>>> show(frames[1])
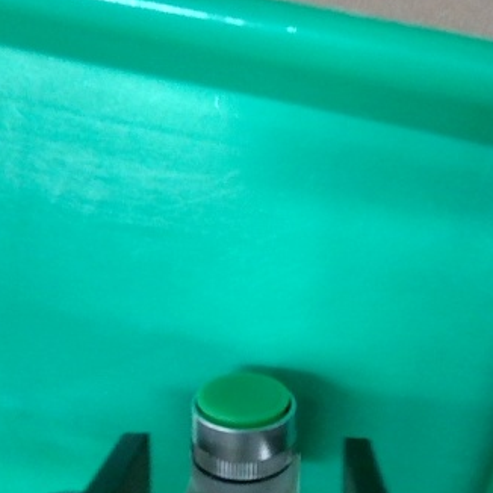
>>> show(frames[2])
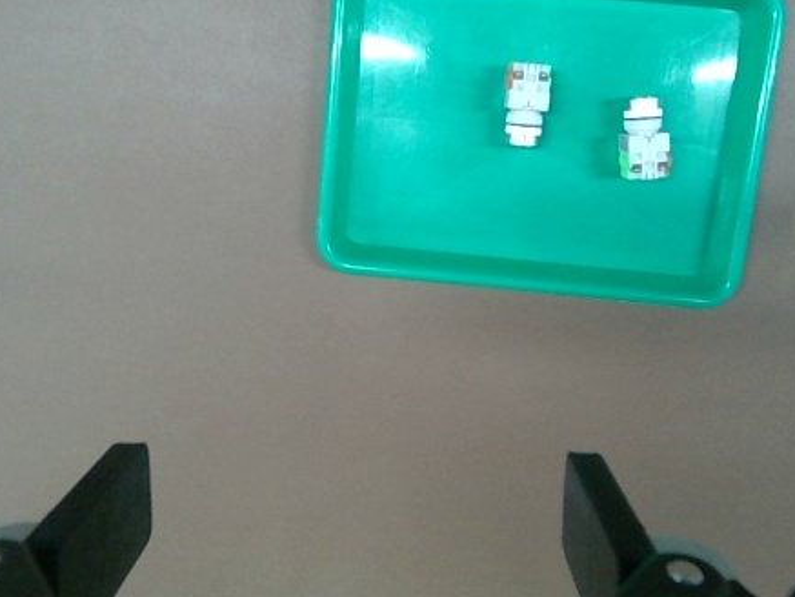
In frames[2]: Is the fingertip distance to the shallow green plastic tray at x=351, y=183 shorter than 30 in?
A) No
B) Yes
B
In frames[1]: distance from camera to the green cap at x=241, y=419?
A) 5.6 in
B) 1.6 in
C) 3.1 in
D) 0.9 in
A
